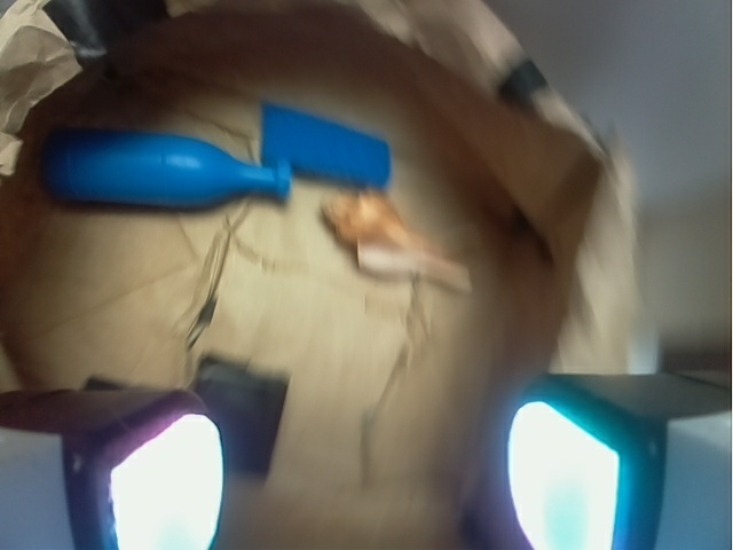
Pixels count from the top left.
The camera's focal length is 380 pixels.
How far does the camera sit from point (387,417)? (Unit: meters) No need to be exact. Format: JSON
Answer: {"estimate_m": 0.20}
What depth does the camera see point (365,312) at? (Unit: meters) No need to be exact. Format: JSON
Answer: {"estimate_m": 0.21}
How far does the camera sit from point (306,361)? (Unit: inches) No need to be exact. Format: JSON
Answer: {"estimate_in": 8}
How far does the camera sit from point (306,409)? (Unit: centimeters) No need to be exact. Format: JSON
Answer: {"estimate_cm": 20}
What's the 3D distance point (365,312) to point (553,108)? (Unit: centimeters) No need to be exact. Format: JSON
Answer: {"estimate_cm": 13}
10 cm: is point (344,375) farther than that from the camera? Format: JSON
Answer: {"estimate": true}
